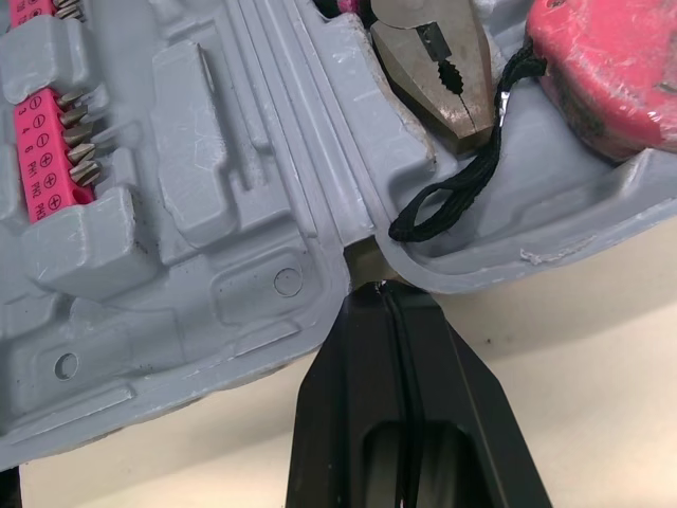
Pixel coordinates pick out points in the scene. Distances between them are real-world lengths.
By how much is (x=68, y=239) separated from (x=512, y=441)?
0.122m

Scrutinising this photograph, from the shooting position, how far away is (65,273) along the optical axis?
0.116 m

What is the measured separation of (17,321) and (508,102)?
6.24 inches

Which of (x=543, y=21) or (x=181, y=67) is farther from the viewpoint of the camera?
(x=181, y=67)

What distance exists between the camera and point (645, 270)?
98 millimetres

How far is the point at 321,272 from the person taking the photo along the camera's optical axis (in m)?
0.100

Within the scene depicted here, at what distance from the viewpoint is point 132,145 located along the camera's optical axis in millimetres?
138

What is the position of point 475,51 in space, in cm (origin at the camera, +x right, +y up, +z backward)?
(3.3, 5.1, -10.3)

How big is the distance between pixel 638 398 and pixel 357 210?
0.078 meters

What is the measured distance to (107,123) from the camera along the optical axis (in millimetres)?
143

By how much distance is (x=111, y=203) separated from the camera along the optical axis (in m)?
0.119

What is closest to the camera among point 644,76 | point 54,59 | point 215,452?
point 644,76

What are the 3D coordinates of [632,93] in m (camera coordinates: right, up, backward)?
(0.059, 0.033, -0.085)

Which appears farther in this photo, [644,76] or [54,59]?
[54,59]

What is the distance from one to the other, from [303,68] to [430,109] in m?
0.038

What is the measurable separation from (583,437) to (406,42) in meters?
0.105

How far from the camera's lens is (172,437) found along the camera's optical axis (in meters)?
0.113

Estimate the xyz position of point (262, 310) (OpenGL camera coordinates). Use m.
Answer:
(-0.021, -0.014, -0.111)

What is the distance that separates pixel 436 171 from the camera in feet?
0.341

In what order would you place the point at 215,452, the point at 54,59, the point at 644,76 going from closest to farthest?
1. the point at 644,76
2. the point at 215,452
3. the point at 54,59

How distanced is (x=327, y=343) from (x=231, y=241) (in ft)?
0.175

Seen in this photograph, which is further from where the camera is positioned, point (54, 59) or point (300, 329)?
point (54, 59)

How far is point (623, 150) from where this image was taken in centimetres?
9.0
